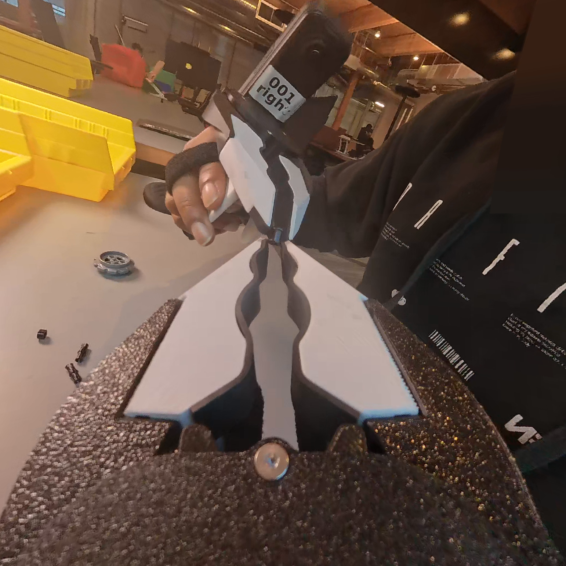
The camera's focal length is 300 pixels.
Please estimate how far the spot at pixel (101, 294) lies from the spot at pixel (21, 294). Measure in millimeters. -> 60 millimetres
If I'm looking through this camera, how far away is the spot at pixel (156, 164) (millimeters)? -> 633 millimetres
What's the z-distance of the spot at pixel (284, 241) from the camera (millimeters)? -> 152 millimetres
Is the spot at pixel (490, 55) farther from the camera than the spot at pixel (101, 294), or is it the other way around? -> the spot at pixel (490, 55)
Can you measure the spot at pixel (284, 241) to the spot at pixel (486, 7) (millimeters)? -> 5623 millimetres
